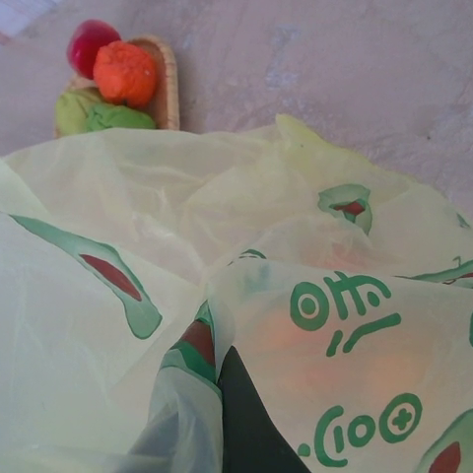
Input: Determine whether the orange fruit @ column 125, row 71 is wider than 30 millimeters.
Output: Yes.
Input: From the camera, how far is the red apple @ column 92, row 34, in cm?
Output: 37.3
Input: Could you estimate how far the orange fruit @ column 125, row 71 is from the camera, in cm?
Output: 35.8
